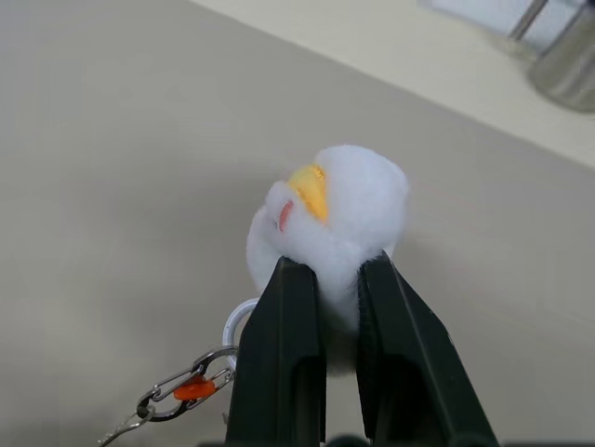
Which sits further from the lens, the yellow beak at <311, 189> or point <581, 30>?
Point <581, 30>.
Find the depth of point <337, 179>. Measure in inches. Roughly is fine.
3 in.
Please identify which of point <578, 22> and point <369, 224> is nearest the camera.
Point <369, 224>.
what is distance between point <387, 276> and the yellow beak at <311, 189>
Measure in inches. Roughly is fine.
1 in.
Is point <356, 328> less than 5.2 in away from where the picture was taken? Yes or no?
Yes.
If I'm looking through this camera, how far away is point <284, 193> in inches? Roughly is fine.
3 in.
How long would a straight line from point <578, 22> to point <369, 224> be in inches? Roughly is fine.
17 in.
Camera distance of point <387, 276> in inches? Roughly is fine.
3 in.
